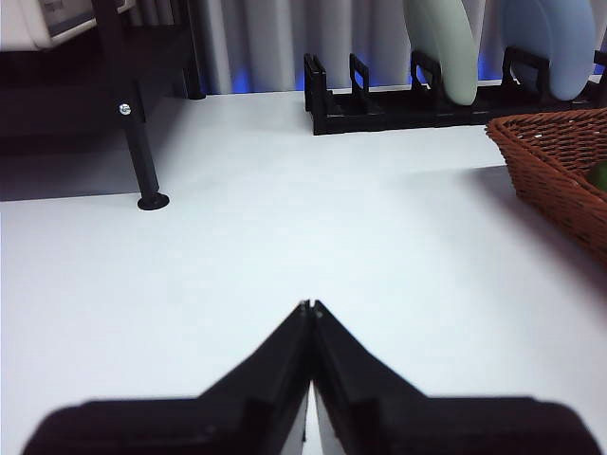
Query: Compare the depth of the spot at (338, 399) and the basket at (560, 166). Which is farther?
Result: That would be the basket at (560, 166).
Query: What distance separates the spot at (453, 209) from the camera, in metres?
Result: Depth: 0.397 metres.
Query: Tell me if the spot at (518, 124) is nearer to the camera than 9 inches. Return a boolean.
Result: false
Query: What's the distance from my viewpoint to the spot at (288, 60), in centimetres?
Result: About 74.5 centimetres from the camera.
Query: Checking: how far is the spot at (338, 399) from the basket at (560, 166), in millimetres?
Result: Close to 301 millimetres.
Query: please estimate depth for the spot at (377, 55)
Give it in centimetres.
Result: About 77.2 centimetres.
